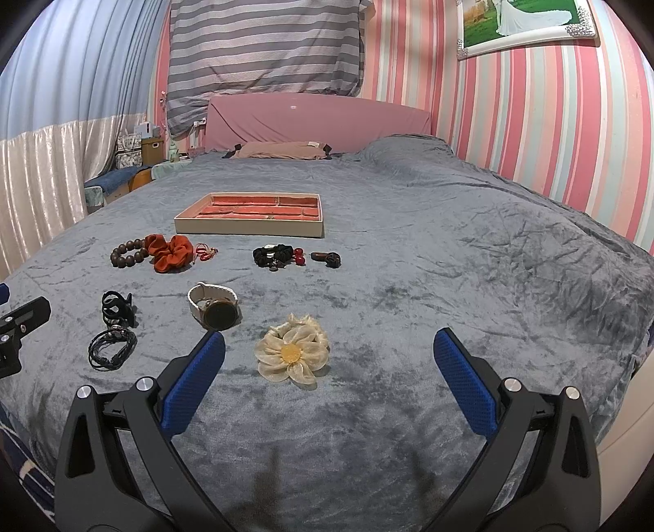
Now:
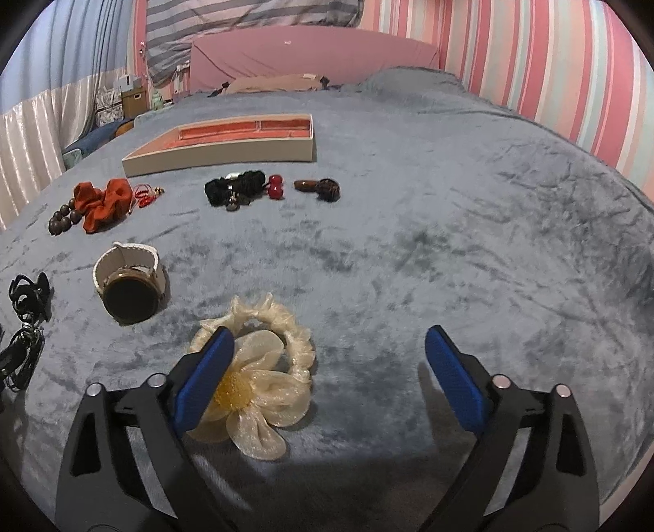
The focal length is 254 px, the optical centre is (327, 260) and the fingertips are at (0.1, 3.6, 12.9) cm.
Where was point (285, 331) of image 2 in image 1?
[315, 330]
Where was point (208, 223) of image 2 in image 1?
[259, 277]
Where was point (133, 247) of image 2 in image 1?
[213, 287]
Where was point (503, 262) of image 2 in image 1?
[448, 302]
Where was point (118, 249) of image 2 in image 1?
[201, 287]
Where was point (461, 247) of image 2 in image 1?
[418, 295]
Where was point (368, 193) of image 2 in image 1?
[359, 262]
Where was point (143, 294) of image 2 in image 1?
[230, 313]
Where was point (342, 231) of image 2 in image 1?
[342, 286]
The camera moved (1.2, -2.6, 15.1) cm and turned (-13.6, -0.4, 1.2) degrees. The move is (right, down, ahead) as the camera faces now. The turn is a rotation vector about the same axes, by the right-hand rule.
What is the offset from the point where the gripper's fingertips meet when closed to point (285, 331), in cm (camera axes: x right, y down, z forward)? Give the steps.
Match in image 1: (315, 330)
Lens distortion: small
Corrected for the turn = (315, 330) rotated by (13.6, 0.4, -1.2) degrees = (318, 268)
Shift in y = 268 − 331 = -63 px
Pixels from centre = 268 − 260 = 8 px
Depth = (focal length × move down − pixels from centre × move ahead) / shift = (254 × (-2.6) − 8 × 15.1) / (-63) = (-660.4 − 120.8) / (-63) = -781.2 / (-63) = 12.4 cm
Right of the camera = (x − centre x) × depth / focal length = (285 − 327) × 12.4 / 254 = -2.1 cm
Down from the camera = (y − centre y) × depth / focal length = (331 − 260) × 12.4 / 254 = 3.5 cm
Offset = (right, down, depth) − fingertips = (-2.1, 3.5, 12.4) − (0.1, 3.6, 12.9) = (-2.2, -0.1, -0.5) cm
Would closing now pinch that exact spot? maybe
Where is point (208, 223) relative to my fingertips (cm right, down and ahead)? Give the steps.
Match in image 1: (259, 277)
Lens distortion: too large to triangulate
Estimated depth ≈ 21.9 cm
Right of the camera ≈ -11.2 cm
Down from the camera ≈ -3.5 cm
Offset = (right, down, depth) − fingertips = (-11.2, -3.5, 21.9) − (0.1, 3.6, 12.9) = (-11.3, -7.1, 9.0) cm
Would closing now pinch that exact spot? no
